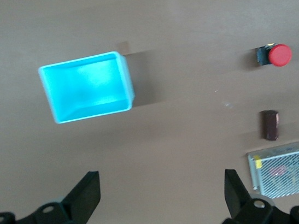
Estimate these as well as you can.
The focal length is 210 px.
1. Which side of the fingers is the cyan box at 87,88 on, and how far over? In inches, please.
Left: 7.1 inches.
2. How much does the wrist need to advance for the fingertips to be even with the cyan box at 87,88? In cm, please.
Roughly 29.1 centimeters.
